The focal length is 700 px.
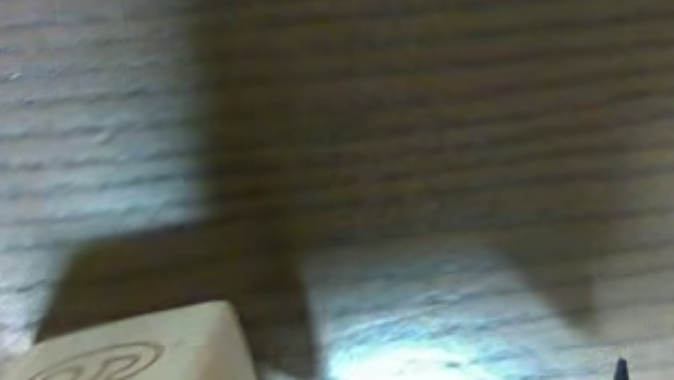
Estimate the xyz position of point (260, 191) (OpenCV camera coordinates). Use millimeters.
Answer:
(-10, 0, 102)

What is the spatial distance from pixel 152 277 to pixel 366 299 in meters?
0.031

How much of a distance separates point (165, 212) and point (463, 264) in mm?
43

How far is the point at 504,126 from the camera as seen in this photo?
0.098 m

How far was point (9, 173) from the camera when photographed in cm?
10.2

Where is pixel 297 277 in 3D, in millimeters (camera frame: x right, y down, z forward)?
(-5, 13, 105)

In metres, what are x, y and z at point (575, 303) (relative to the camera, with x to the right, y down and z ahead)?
(0.037, 0.018, 0.105)

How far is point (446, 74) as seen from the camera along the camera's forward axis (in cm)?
9.7

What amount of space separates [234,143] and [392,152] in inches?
0.85

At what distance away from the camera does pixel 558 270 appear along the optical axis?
0.339 feet

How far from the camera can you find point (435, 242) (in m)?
0.103

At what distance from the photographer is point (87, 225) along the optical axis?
104mm

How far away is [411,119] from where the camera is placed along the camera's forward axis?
0.099 m

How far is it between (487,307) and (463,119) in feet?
0.096

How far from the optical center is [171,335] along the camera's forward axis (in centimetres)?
9.9

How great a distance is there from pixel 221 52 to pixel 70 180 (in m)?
0.027

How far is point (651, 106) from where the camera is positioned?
9.7cm
